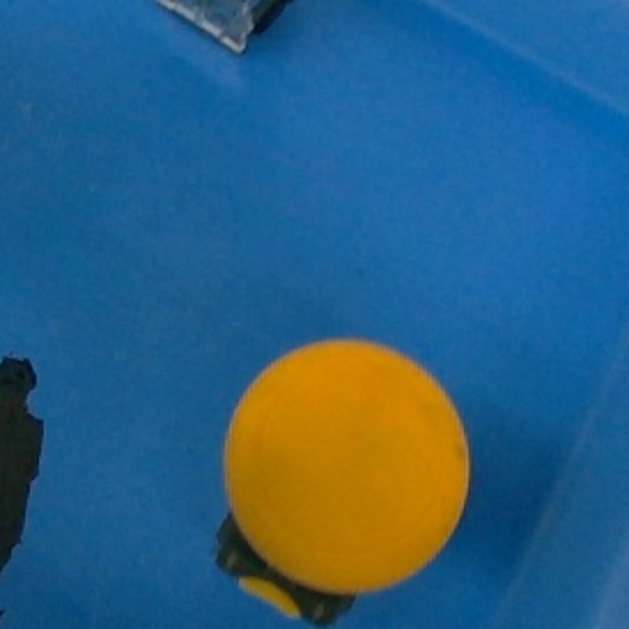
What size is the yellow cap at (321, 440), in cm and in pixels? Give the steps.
Physical size ~ 3.7 cm
Opposite edges: (258, 377), (435, 553)
Size in the image = sqrt((435 - 258)**2 + (553 - 377)**2) = 250 px
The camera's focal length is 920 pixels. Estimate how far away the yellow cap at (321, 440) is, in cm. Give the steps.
Distance from the camera = focal length * physical size / size in the image = 920 * 3.7 / 250 = 13.6 cm
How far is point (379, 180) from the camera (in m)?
0.251
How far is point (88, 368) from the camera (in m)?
0.217
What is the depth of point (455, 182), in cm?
25.4
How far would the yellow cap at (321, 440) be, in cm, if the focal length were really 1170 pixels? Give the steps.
Distance from the camera = focal length * physical size / size in the image = 1170 * 3.7 / 250 = 17.3 cm
